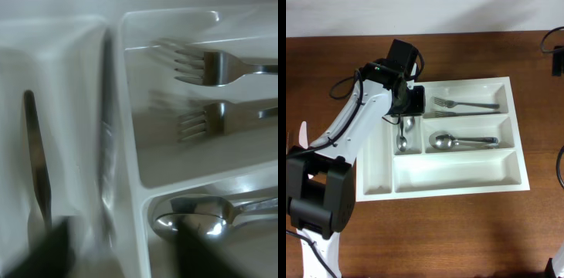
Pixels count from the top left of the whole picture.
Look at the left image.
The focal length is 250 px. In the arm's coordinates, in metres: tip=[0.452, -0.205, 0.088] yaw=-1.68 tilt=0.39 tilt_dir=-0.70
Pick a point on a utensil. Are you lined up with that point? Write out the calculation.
Utensil: pixel (35, 178)
Where the gripper would land: (95, 168)
Error right in the image ≈ -0.042 m
Error up in the image ≈ -0.005 m
Image right, in the arm's axes = (cos(yaw), sin(yaw)) = (cos(-1.68), sin(-1.68)) = (-0.109, -0.994)
Image up, in the arm's axes = (-sin(yaw), cos(yaw)) = (0.994, -0.109)
Move = error right × image right + error up × image up = -0.042 × (-0.109, -0.994) + (-0.005) × (0.994, -0.109) = (0.000, 0.042) m
New position = tip + move = (0.452, -0.205) + (0.000, 0.042) = (0.452, -0.163) m
Length of the move = √(0.000² + 0.042²) = 0.042 m
Lined up (within 0.02 m)? 0.042 ≥ 0.02, so no
